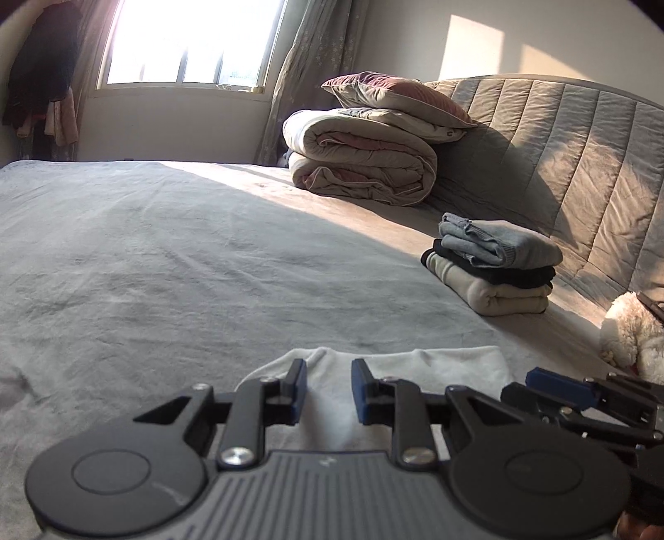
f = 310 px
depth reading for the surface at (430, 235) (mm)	730
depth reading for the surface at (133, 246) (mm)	373
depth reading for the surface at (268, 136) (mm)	2081
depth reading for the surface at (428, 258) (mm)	513
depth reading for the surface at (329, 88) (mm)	1269
